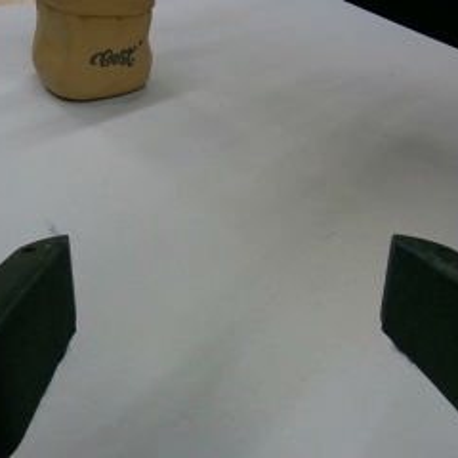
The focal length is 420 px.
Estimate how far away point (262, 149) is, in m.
0.286
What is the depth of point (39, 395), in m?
0.078
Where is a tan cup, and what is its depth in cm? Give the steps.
Location: (90, 37)
Endpoints: (33, 50), (149, 50)
Span in the image = 149 - 33 = 116 px
Real span: about 7.9 cm
Distance from the camera = focal length * real span / span in the image = 420 * 7.9 / 116 = 28.6 cm
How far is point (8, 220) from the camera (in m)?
0.209
